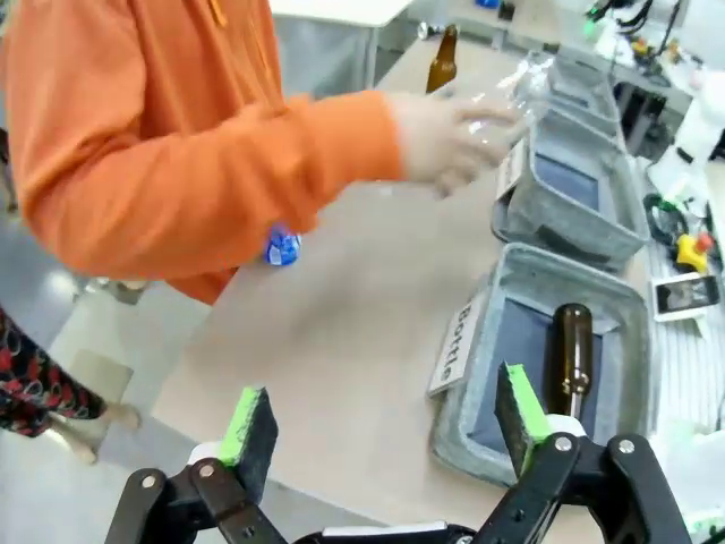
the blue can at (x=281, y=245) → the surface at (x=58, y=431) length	47.3 inches
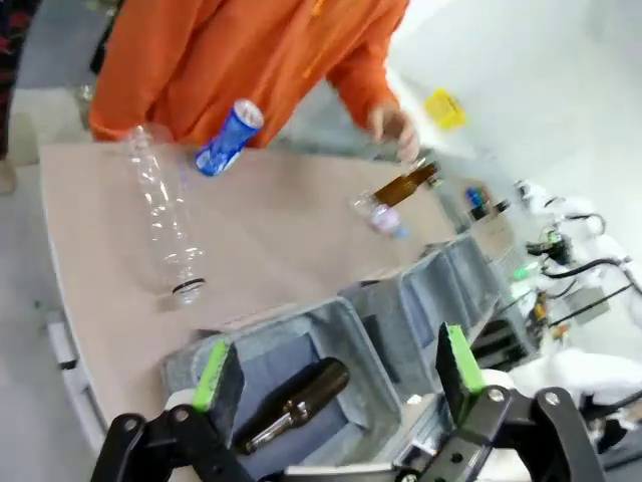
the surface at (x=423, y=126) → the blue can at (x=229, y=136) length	60.2 inches
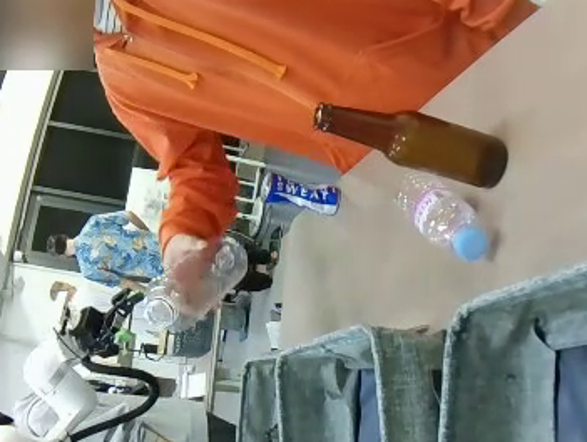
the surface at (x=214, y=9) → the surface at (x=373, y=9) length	8.4 inches
